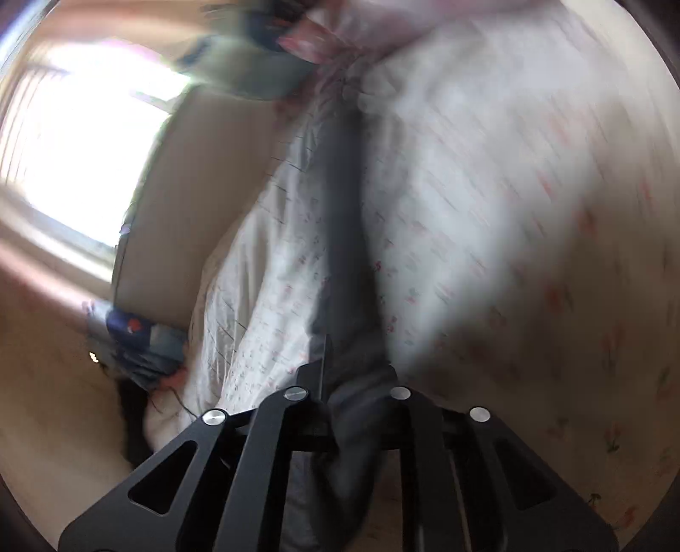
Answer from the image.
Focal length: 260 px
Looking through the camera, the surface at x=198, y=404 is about 50 cm away.
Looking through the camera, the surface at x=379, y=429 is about 7 cm away.
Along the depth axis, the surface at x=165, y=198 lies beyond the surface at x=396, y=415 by 66 cm.
